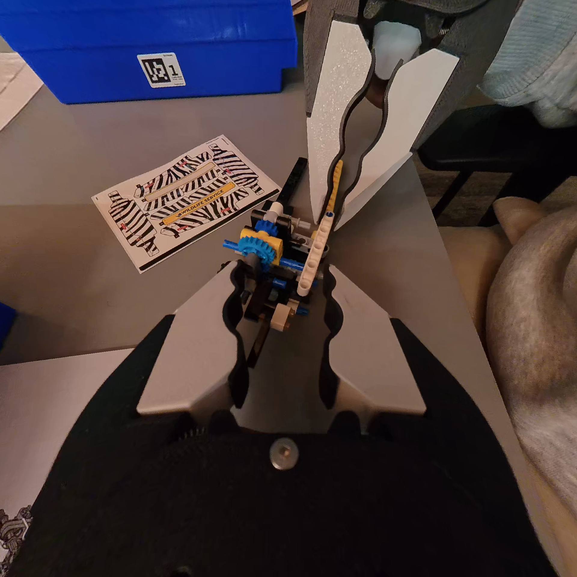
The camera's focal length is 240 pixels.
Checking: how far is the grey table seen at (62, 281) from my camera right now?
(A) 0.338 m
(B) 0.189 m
B
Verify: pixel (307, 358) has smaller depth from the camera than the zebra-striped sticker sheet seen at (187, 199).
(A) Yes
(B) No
A
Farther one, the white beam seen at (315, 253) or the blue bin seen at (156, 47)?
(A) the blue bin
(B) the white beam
A
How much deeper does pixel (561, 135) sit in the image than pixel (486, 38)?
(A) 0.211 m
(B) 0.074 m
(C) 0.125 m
C
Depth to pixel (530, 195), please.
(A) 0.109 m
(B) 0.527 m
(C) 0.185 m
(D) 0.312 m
D
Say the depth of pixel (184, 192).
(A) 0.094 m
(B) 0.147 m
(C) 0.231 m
C
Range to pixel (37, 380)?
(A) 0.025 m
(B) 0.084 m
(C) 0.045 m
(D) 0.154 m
D
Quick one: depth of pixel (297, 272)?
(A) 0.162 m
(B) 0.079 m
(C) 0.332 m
A
